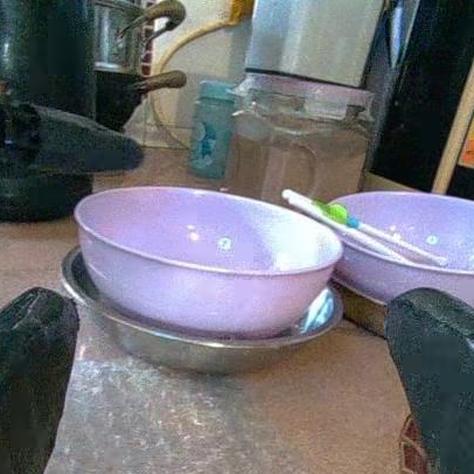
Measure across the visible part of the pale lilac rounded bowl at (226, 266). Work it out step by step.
Actual size ≈ 12.3 cm
Edges: (79, 239), (325, 285)
Apparent size = sqrt((325 - 79)^2 + (285 - 239)^2) = 250 px
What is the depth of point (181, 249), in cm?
30.7
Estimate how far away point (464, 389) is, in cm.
7.3
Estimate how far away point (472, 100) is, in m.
0.400
